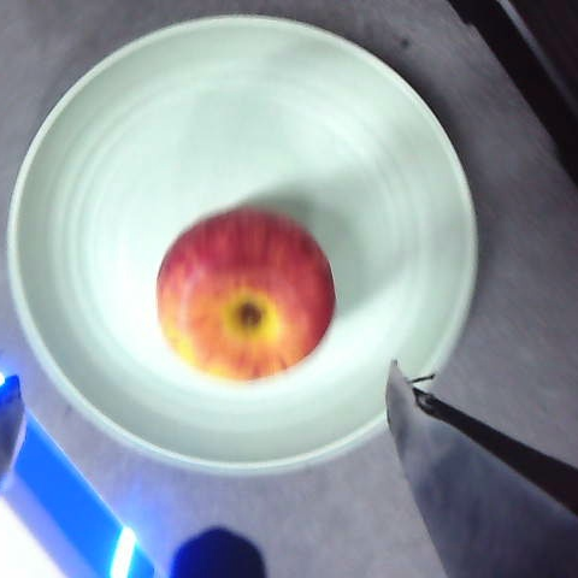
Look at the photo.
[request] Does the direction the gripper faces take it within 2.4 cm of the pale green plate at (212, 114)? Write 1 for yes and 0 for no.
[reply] 0
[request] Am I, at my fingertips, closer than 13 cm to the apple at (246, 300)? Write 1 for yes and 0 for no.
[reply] 1
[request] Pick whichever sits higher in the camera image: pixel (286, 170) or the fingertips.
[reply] pixel (286, 170)
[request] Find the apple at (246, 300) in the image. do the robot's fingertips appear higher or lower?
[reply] lower
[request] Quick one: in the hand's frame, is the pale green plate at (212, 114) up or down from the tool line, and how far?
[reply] up by 5.6 cm
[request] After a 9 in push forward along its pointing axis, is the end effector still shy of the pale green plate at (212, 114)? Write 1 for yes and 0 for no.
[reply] 0
